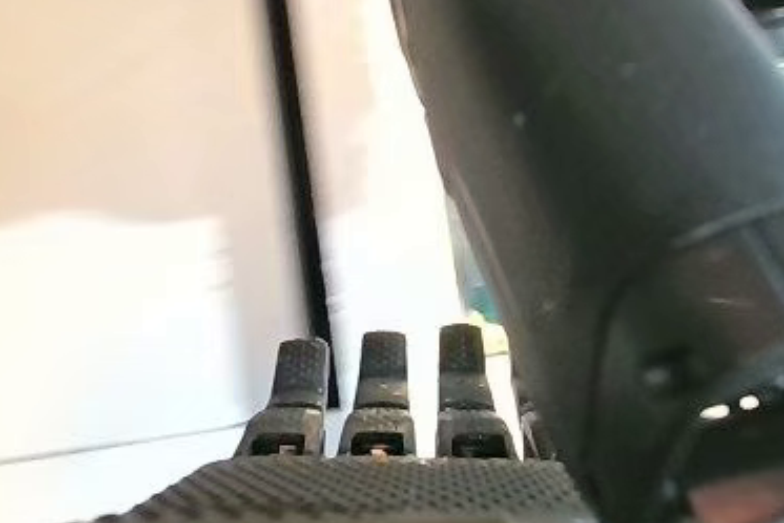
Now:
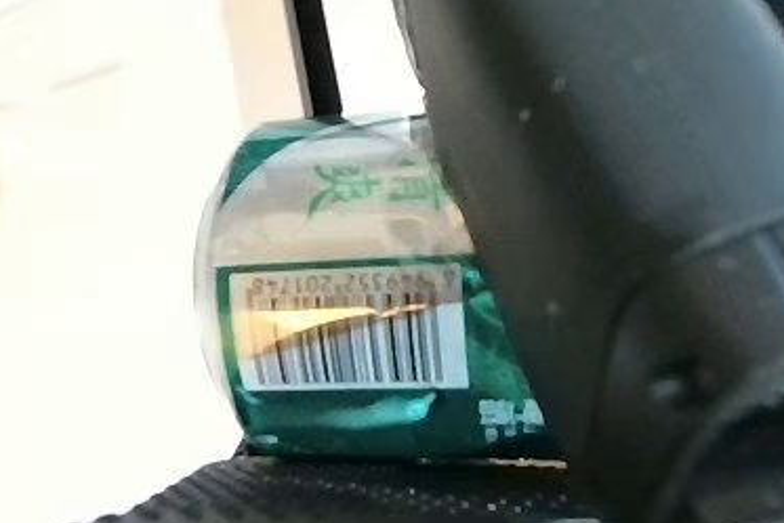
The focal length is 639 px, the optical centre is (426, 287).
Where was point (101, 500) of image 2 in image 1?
out of view
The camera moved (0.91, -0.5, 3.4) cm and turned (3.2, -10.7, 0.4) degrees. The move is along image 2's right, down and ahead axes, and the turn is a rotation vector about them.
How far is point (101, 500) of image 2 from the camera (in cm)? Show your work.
In image 1: out of view, so can't triangulate
Estimated depth ≈ 33.0 cm
